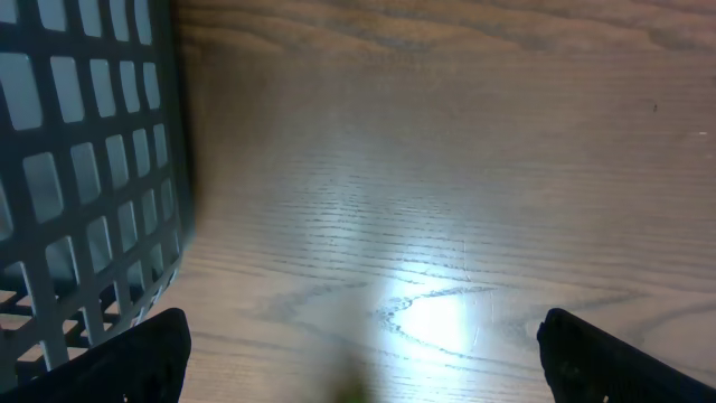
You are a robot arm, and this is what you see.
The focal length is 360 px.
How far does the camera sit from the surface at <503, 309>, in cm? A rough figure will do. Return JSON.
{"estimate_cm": 31}
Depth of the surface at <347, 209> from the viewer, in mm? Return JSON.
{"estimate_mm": 288}
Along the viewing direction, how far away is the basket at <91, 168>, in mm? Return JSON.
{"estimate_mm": 165}
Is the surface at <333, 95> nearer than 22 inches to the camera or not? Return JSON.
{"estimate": true}
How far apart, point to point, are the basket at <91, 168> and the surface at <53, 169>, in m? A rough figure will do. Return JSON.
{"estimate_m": 0.02}
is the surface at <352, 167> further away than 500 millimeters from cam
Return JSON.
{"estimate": false}
